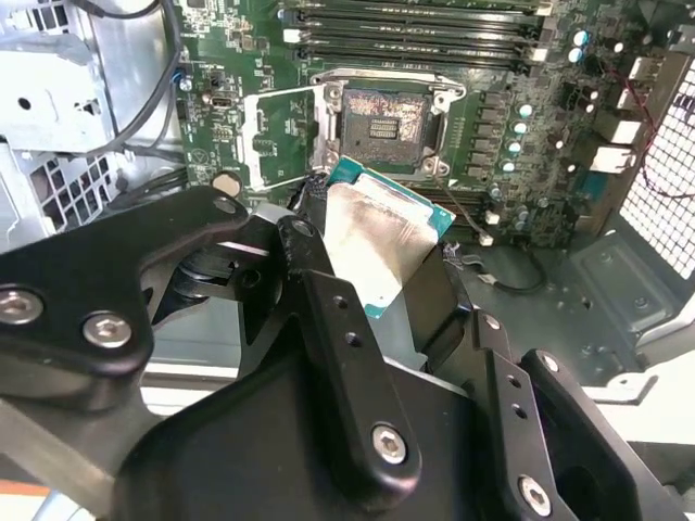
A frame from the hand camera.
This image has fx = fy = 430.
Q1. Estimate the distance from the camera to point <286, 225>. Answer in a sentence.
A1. The range from the camera to point <286, 225> is 4.4 inches.

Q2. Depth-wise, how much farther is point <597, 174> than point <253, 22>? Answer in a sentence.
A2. The distance from the camera to point <597, 174> minus the distance to point <253, 22> comes out to 1.6 inches.

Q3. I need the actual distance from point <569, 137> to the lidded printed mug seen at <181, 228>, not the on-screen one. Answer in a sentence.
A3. I'd need a view that shows the lidded printed mug, and this one doesn't.

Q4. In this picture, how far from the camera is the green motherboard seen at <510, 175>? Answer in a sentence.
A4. The camera sees the green motherboard seen at <510, 175> at a depth of 12.5 inches.

